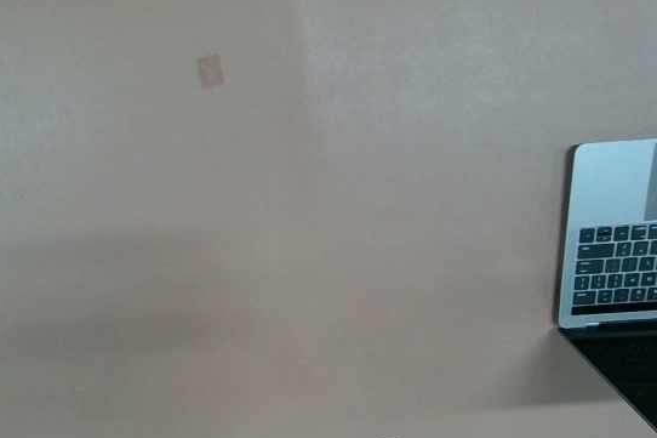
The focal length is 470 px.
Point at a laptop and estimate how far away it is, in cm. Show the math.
Pixel: (606, 300)
Endpoints: (607, 142), (607, 377)
Size in pixels = 377 - 142 = 235 px
Real size: about 24.6 cm
Depth = focal length * real size / size in pixels = 470 * 24.6 / 235 = 49.2 cm
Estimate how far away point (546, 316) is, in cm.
55.0
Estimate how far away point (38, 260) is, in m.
0.539
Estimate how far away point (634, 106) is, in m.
0.486
